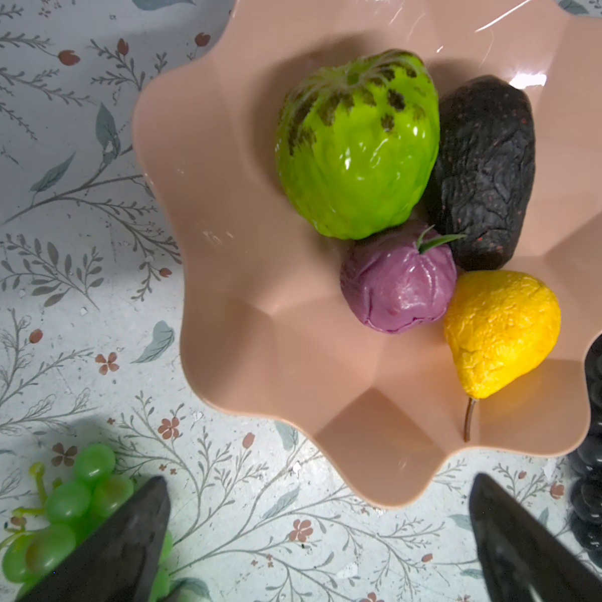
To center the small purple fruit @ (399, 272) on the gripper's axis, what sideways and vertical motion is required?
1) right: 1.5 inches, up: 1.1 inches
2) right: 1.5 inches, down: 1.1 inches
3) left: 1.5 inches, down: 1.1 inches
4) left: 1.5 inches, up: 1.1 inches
1
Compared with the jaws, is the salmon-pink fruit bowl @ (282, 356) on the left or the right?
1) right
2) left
2
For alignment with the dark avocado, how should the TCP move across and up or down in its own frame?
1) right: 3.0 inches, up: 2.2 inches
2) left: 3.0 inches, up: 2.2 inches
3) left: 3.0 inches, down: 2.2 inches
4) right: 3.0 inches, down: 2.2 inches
1
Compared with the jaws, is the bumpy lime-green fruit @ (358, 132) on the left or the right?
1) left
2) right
2
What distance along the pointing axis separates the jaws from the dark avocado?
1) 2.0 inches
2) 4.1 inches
2
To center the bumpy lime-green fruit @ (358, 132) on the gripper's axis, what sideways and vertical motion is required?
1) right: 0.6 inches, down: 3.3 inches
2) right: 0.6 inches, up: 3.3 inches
2
